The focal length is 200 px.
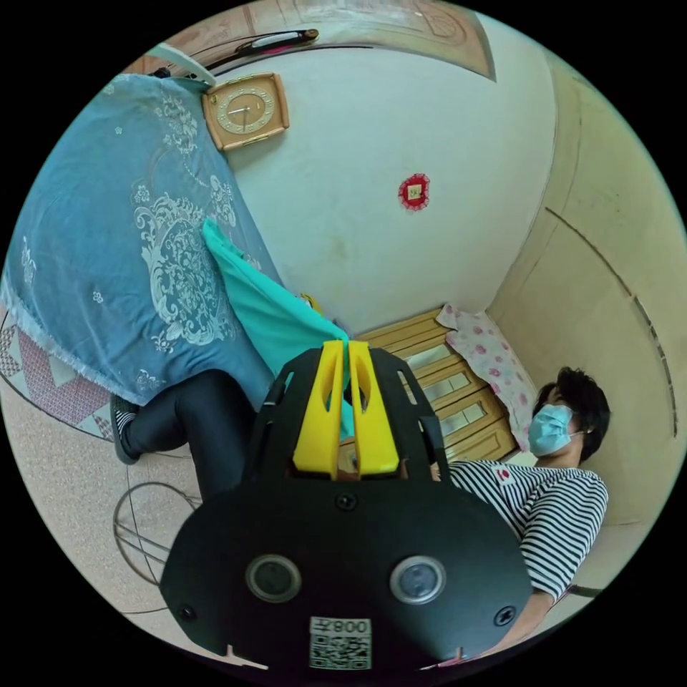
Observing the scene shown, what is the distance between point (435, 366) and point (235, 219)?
124.86 inches

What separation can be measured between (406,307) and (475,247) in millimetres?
1506

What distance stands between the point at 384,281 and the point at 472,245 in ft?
4.950

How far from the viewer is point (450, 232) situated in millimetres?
2162

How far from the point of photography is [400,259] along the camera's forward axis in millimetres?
2375

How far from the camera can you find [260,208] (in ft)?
4.627

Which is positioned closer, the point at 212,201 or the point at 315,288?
the point at 212,201

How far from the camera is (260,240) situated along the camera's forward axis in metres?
1.586

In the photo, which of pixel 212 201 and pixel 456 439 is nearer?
pixel 212 201

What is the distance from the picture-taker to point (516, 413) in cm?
222.0

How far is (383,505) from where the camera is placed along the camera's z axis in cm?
4.6

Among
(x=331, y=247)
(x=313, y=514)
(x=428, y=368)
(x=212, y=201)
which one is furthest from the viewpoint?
(x=428, y=368)

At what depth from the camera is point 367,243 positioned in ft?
6.805

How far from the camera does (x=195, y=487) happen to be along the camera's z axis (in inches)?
35.31

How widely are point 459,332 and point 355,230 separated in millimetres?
2457

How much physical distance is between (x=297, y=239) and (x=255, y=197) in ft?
1.934

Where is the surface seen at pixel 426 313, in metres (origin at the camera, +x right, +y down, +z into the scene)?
(1.483, -0.643, 3.483)

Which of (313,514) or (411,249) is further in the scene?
(411,249)

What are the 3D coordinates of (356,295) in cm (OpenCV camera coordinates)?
(14.6, -74.2, 271.9)

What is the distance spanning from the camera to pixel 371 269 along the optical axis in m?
2.404

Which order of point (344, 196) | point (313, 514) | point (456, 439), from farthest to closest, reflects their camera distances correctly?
1. point (456, 439)
2. point (344, 196)
3. point (313, 514)

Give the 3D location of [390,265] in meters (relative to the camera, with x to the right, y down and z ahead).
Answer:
(0.572, -1.071, 2.432)

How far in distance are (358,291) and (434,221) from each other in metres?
1.346
